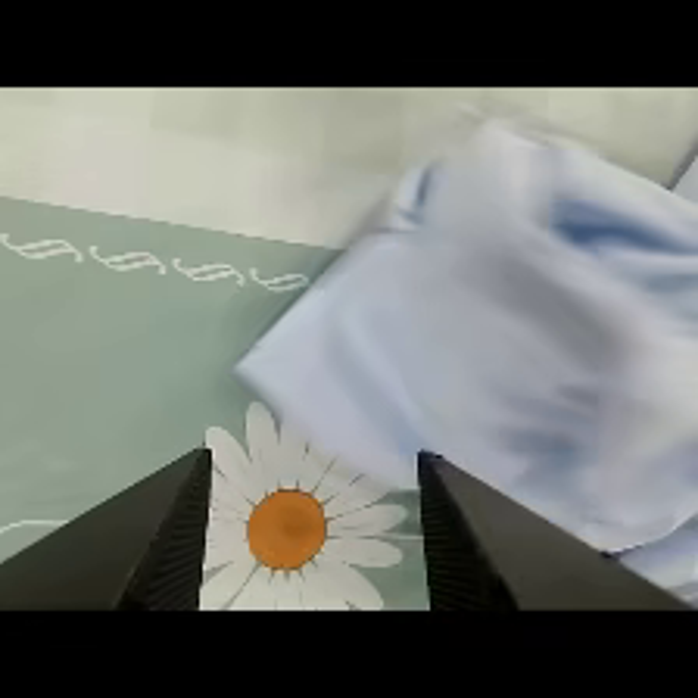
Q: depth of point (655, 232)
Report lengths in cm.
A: 39.9 cm
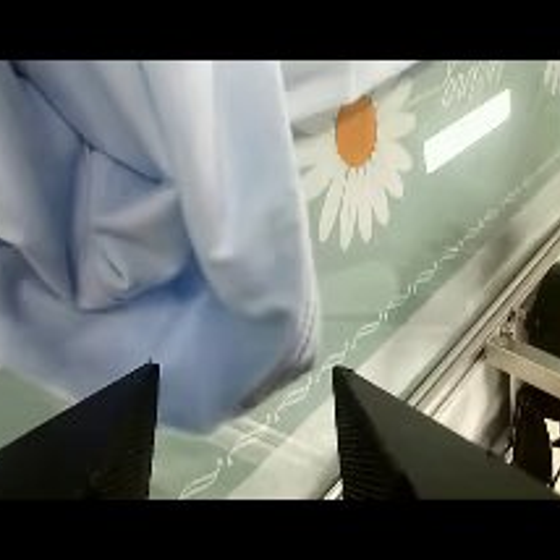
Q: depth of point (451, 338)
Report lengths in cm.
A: 44.7 cm
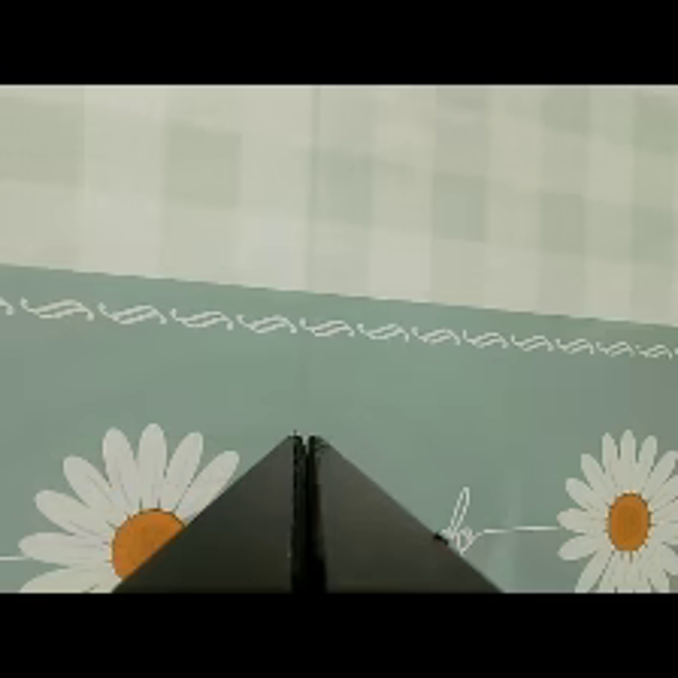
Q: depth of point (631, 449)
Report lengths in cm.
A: 46.9 cm
